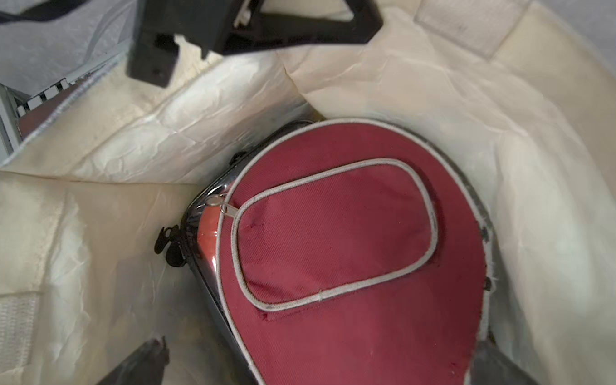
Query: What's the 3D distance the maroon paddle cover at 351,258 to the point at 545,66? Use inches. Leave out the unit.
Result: 5.9
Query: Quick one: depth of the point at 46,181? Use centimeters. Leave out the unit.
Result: 16.3
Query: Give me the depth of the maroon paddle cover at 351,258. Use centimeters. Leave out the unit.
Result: 21.9
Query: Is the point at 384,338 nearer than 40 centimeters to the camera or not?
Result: Yes
